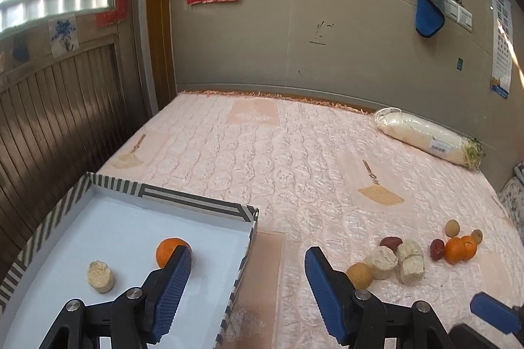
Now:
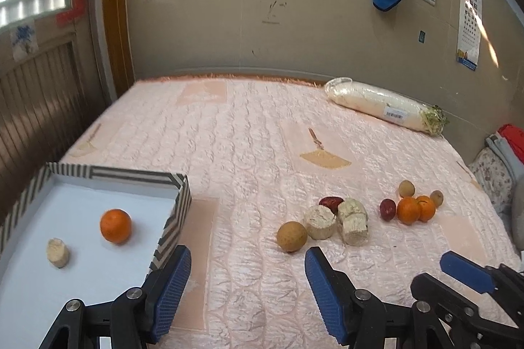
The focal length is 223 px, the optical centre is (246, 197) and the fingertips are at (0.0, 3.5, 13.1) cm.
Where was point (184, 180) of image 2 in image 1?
[255, 215]
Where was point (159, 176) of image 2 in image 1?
[225, 206]
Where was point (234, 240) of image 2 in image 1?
[302, 279]
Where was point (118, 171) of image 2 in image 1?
[176, 194]
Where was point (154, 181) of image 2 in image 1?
[218, 210]
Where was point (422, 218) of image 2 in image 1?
[465, 258]
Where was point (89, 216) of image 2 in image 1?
[138, 240]
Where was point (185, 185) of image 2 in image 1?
[256, 220]
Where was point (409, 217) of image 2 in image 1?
[455, 257]
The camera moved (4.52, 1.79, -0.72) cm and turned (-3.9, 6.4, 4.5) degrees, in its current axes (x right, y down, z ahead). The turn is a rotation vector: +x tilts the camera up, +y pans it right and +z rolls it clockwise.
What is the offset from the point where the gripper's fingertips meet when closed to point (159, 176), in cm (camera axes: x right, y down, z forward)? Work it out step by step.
Same point in image 1: (225, 206)
Lens distortion: too large to triangulate
Depth by eye ~ 21.7 cm
Right of the camera ~ -9.0 cm
Down from the camera ~ -2.2 cm
Offset = (right, down, depth) - fingertips = (-9.0, -2.2, 21.7) - (0.0, 3.5, 13.1) = (-9.0, -5.7, 8.6) cm
Would closing now pinch that exact spot? no
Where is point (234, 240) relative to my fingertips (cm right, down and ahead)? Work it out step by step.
Same point in image 1: (302, 279)
Lens distortion: too large to triangulate
Depth by eye ~ 20.2 cm
Right of the camera = (x - centre x) * depth / focal length = (234 - 246) * 20.2 / 223 = -1.1 cm
Down from the camera = (y - centre y) * depth / focal length = (240 - 197) * 20.2 / 223 = 3.9 cm
Offset = (right, down, depth) - fingertips = (-1.1, 3.9, 20.2) - (0.0, 3.5, 13.1) = (-1.1, 0.4, 7.1) cm
Would closing now pinch that exact spot? no
